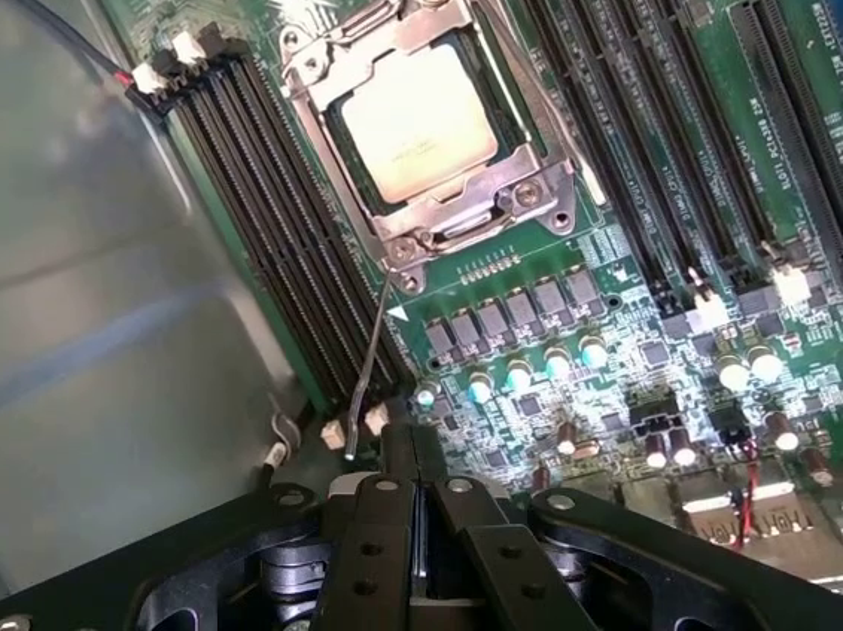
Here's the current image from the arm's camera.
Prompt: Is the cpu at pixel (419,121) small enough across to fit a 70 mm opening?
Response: yes

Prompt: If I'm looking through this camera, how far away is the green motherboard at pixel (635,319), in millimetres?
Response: 194

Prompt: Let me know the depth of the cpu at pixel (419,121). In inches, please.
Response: 7.5

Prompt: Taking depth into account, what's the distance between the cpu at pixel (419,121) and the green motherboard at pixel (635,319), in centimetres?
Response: 9.7

